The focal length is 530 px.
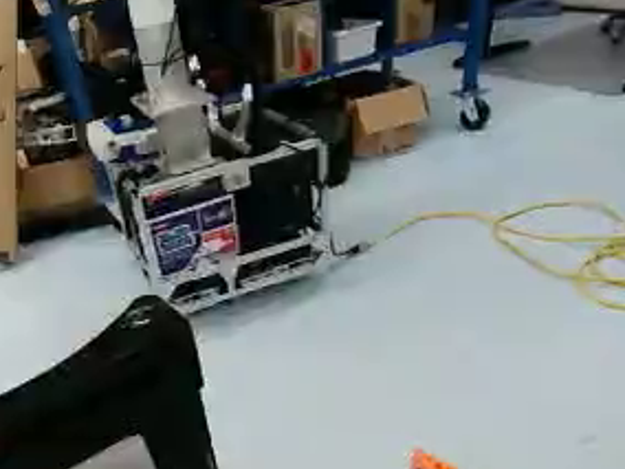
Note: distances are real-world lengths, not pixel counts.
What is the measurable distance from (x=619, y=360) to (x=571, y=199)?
886mm

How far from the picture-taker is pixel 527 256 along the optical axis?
181.8cm

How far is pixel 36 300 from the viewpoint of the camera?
5.722 feet

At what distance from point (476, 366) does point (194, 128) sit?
3.244ft

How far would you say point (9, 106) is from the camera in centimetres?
187.7

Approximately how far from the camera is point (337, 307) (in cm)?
162.1

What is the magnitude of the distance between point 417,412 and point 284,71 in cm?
158.8

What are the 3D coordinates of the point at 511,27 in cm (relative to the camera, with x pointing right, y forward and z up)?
(142.0, 474.6, 147.9)

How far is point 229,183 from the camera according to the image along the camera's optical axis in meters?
1.473

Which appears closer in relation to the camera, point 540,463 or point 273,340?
point 540,463

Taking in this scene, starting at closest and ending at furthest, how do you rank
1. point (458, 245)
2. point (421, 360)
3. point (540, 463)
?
point (540, 463), point (421, 360), point (458, 245)

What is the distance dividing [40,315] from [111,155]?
645 millimetres

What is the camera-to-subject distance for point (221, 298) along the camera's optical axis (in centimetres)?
158.2

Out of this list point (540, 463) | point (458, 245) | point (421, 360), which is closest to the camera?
point (540, 463)

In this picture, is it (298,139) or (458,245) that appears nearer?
(298,139)

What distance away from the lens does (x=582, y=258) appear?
1.787m

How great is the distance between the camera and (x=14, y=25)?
184.9 centimetres

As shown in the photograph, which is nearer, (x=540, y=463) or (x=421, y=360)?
(x=540, y=463)

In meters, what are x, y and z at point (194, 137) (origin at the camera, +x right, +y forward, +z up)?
(-0.343, 1.575, 0.275)

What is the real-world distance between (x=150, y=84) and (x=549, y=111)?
2145 mm

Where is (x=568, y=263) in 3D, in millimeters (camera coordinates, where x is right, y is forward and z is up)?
(742, 1770, -104)

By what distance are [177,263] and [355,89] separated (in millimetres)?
1520

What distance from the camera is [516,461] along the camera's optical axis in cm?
110.3
